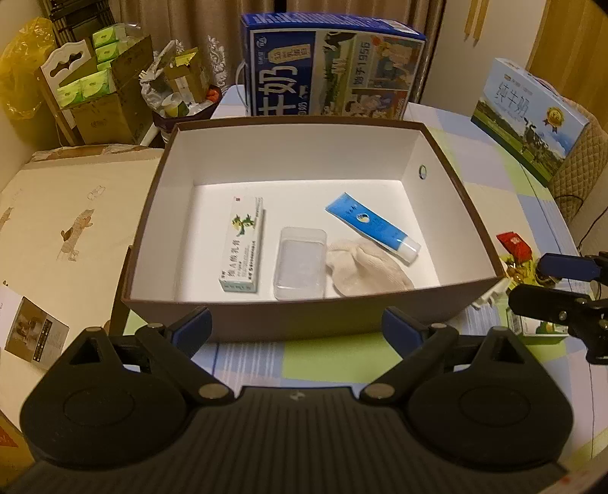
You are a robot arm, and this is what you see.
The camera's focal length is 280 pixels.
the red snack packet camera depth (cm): 35.8
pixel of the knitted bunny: knitted bunny not found
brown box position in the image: (151, 212)
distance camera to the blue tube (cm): 37.6
